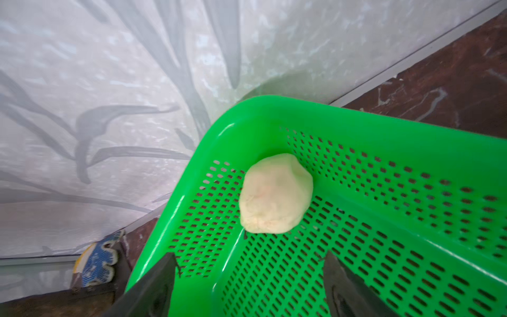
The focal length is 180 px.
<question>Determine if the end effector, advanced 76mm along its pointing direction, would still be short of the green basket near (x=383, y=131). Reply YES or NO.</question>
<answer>NO</answer>
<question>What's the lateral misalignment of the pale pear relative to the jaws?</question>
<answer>Should be 23mm right.</answer>
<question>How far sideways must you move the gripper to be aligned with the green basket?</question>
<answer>Something like 74mm right.</answer>
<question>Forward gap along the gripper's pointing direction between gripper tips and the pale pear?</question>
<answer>I'd say 66mm.</answer>
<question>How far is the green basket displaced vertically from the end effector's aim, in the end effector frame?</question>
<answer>Approximately 57mm up.</answer>
